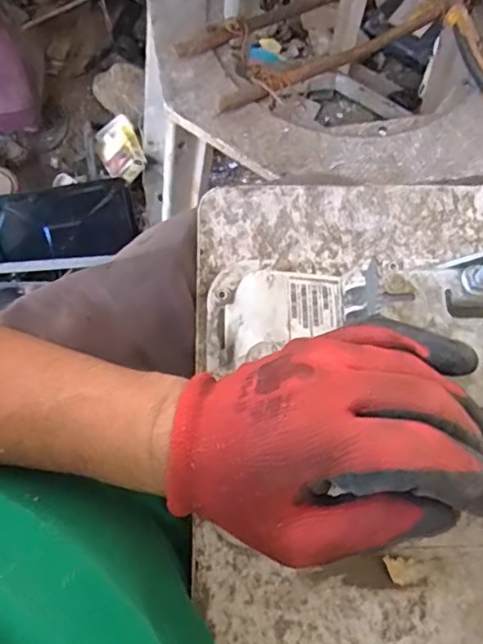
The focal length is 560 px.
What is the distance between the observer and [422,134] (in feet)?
1.697

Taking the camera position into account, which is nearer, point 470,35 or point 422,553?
point 422,553

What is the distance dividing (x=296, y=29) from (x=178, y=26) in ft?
1.692

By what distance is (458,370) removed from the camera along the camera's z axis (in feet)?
0.822

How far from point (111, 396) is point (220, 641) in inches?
6.36

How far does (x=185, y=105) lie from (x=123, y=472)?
377 mm

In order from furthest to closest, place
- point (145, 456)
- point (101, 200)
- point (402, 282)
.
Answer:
point (101, 200), point (402, 282), point (145, 456)

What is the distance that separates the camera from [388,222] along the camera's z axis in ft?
1.302

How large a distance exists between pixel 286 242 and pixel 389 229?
2.92 inches

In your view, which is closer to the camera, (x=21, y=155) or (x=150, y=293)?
(x=150, y=293)

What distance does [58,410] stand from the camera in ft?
0.853

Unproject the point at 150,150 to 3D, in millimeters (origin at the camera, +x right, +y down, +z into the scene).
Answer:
(-138, -259, 856)

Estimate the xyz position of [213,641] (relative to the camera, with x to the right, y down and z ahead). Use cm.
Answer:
(-1.6, 18.0, 31.5)

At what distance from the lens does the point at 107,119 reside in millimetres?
898

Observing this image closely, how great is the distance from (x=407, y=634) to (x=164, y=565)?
0.145 metres

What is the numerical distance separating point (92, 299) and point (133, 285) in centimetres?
3.1

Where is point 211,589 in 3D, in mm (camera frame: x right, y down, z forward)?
(-17, 156, 325)

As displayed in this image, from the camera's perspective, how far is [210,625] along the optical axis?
31.9 centimetres

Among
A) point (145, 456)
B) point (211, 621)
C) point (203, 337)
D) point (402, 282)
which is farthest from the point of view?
point (203, 337)

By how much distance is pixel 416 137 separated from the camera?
1.690ft

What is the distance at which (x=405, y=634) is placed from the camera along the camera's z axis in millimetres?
317

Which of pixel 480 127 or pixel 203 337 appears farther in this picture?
pixel 480 127

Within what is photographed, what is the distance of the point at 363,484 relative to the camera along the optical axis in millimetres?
206
